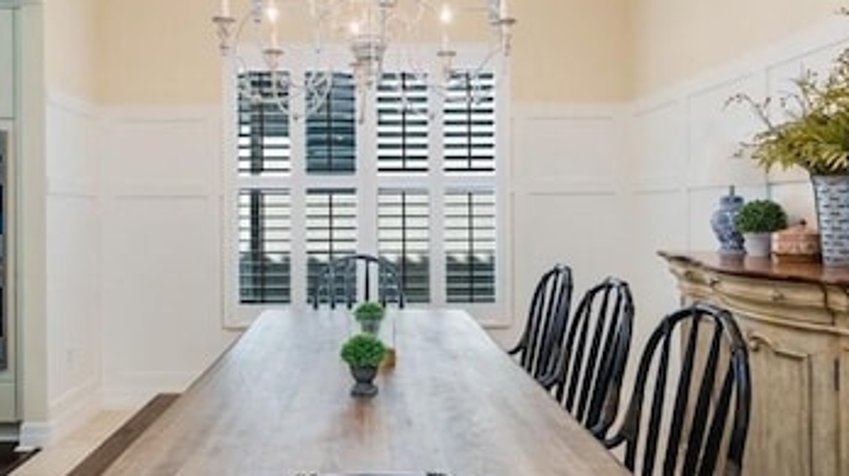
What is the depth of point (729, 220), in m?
3.396
